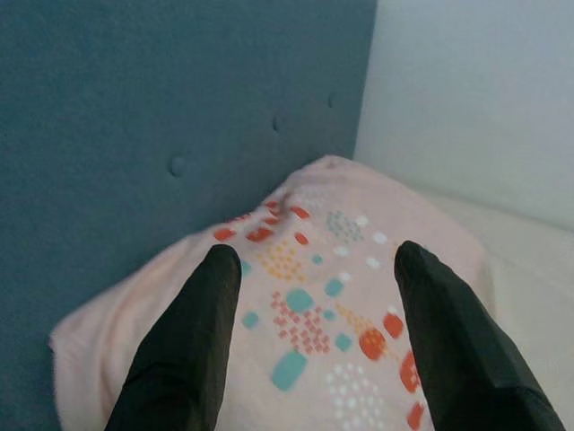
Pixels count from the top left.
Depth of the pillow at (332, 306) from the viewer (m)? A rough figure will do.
0.37 metres.
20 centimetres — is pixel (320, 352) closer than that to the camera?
No.
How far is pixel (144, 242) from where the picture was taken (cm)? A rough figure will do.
37 centimetres.
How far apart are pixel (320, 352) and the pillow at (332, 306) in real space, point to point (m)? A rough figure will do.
0.05 metres.
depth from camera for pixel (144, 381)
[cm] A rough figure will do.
6 centimetres.
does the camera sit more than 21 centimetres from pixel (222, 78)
Yes.
